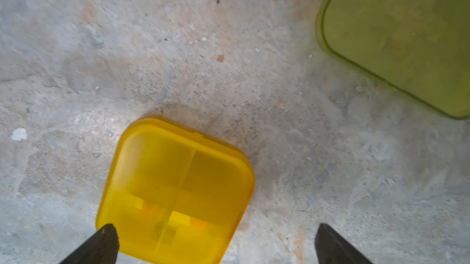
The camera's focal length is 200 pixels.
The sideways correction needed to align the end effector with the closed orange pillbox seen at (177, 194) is 19 millimeters to the left.
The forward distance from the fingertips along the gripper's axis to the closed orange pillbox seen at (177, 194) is 14 millimeters.
